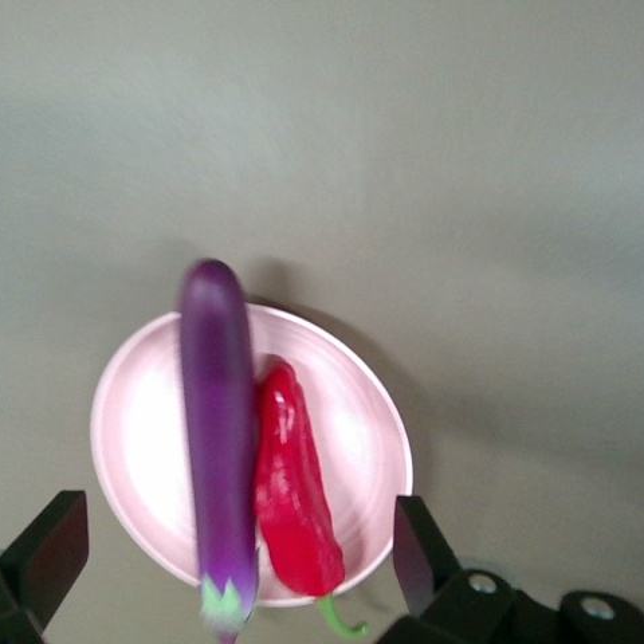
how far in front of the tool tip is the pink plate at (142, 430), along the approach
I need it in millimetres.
173 millimetres.
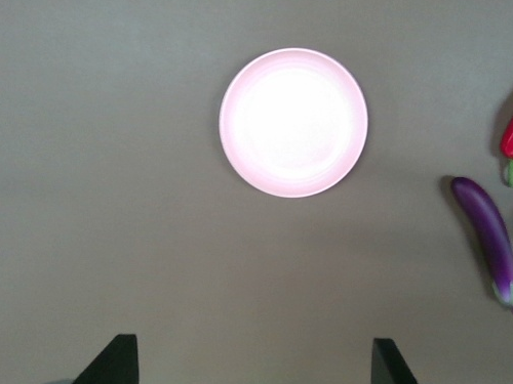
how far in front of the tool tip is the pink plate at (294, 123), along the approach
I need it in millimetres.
402 millimetres.
